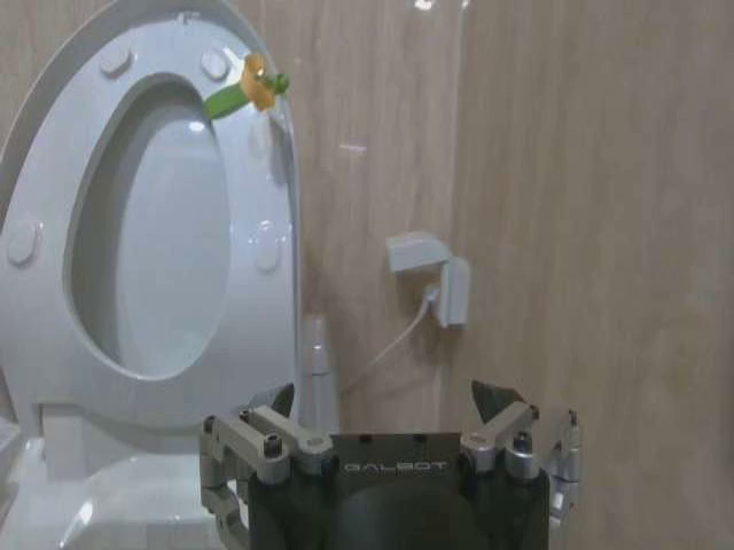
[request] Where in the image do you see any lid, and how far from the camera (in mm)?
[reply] (x=150, y=242), 535 millimetres
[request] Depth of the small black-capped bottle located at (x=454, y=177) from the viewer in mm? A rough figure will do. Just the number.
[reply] Not in the image.
